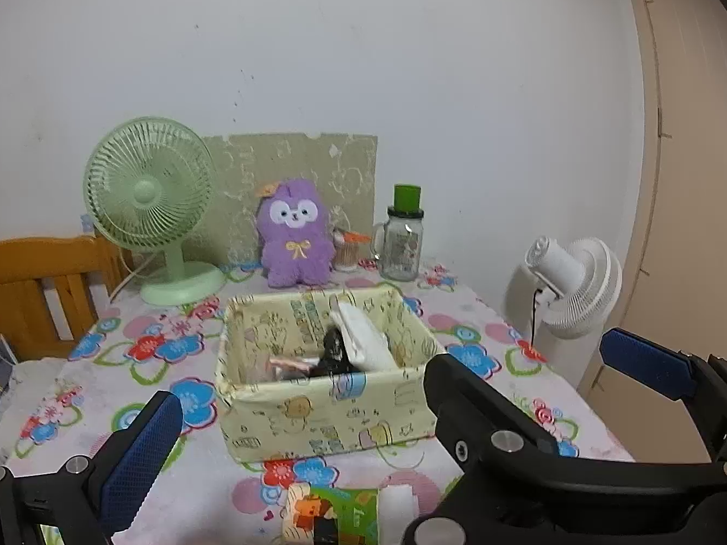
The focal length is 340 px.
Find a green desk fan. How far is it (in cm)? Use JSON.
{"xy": [150, 175], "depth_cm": 41.8}
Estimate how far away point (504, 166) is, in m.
0.712
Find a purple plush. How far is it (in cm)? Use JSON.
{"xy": [292, 219], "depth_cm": 61.0}
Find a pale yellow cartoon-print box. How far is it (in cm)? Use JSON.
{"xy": [358, 411], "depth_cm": 26.1}
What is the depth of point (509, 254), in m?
0.826
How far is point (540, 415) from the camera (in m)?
0.314
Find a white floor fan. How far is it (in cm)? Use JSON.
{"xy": [582, 275], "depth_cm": 65.0}
